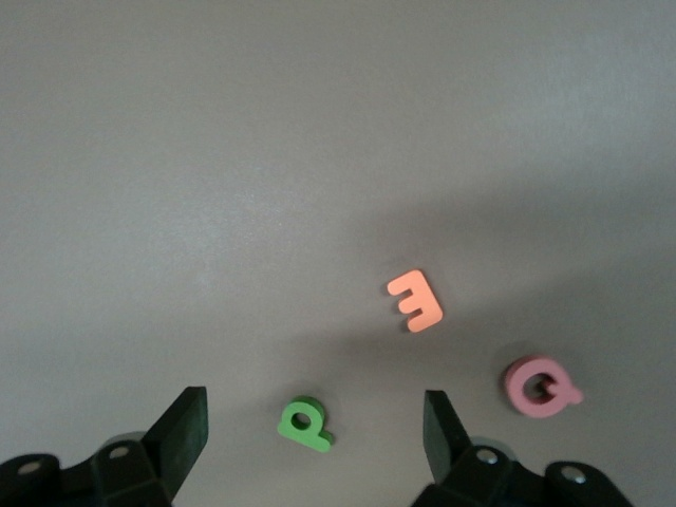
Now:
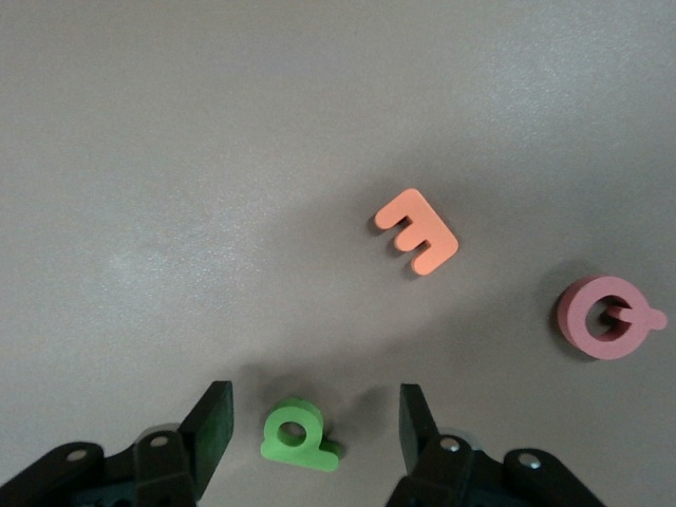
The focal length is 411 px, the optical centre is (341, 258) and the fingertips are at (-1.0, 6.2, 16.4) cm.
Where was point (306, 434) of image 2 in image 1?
[310, 423]
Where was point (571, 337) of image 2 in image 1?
[511, 396]
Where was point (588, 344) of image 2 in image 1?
[522, 403]
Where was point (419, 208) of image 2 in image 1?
[420, 285]
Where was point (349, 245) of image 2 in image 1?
[365, 299]
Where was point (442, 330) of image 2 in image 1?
[421, 371]
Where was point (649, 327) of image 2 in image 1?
[568, 400]
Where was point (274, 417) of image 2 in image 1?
[290, 407]
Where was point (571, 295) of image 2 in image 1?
[517, 366]
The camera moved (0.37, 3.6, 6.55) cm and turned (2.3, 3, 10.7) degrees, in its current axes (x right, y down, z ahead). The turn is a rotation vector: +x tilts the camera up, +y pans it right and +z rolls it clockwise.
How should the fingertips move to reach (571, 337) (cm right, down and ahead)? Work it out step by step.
In image 1: (511, 396)
Lens distortion: small
Without the rotation = (511, 396) rotated by (-2.3, -3, -10.7) degrees = (512, 379)
Disparity in x = 512 − 571 = -59 px
Pixels from centre = 512 − 341 = 171 px
Depth = (focal length × move right − pixels from centre × move ahead) / disparity = (411 × 0.37 − 171 × 6.55) / (-59) = (152.07 − 1120.05) / (-59) = -967.98 / (-59) = 16.4 cm
Right of the camera = (x − centre x) × depth / focal length = (571 − 341) × 16.4 / 411 = 9.2 cm
Down from the camera = (y − centre y) × depth / focal length = (337 − 258) × 16.4 / 411 = 3.2 cm
From the fingertips = (right, down, depth) − fingertips = (9.2, 3.2, 16.4) − (-1.0, 6.2, 16.4) = (10.2, -3.0, 0.0) cm
Would the fingertips close on that exact spot? no
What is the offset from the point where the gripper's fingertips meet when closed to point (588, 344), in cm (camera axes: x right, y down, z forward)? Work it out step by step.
In image 1: (522, 403)
Lens distortion: small
Without the rotation = (522, 403) rotated by (-2.3, -3, -10.7) degrees = (524, 384)
Disparity in x = 524 − 588 = -64 px
Pixels from centre = 524 − 341 = 183 px
Depth = (focal length × move right − pixels from centre × move ahead) / disparity = (411 × 0.37 − 183 × 6.55) / (-64) = (152.07 − 1198.65) / (-64) = -1046.58 / (-64) = 16.4 cm
Right of the camera ≈ 10.0 cm
Down from the camera ≈ 3.5 cm
From the fingertips = (right, down, depth) − fingertips = (10.0, 3.5, 16.4) − (-1.0, 6.2, 16.4) = (11.0, -2.7, 0.0) cm
Would the fingertips close on that exact spot? no
